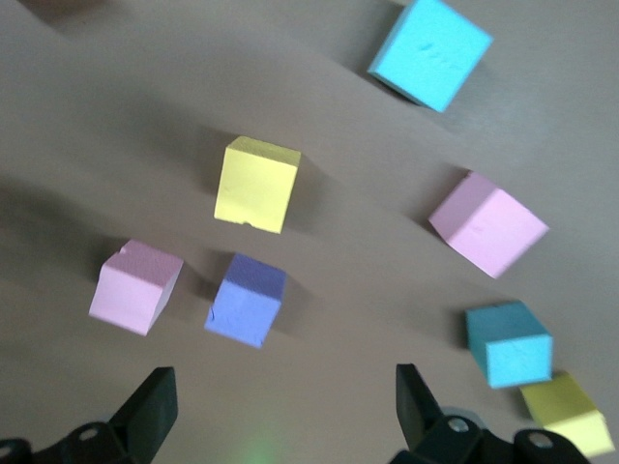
Please report the up or down distance, in the wrist camera image, between the gripper's pointing line and the pink cube located at 482,222.
=> Up 5 centimetres
Which side would I find the pink cube located at 482,222 on relative to my fingers, left or right?
=> Right
For the purple block located at 248,300, what's the left/right correction for the gripper?
=> Left 5 centimetres
Would the purple block located at 248,300 remain out ahead of the end effector after it moves 7.7 centimetres forward?
=> Yes
How far ahead along the tool axis is the pale pink block located at 138,277 from the TCP?
=> About 19 centimetres
